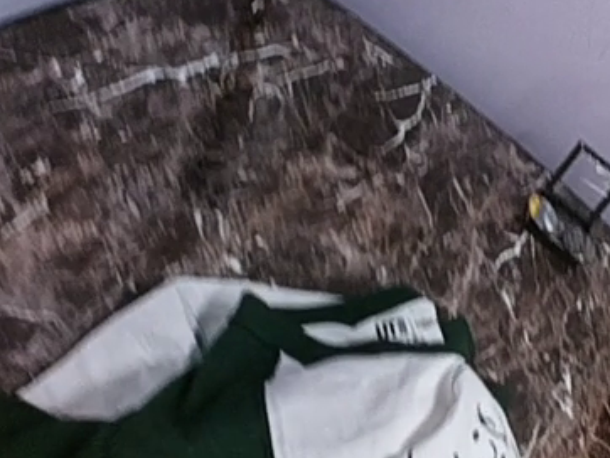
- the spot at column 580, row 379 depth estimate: 46.0 cm
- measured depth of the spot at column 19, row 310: 33.6 cm
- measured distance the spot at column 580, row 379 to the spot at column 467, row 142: 28.3 cm
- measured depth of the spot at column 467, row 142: 61.1 cm
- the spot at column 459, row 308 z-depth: 46.2 cm
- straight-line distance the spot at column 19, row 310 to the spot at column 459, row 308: 33.4 cm
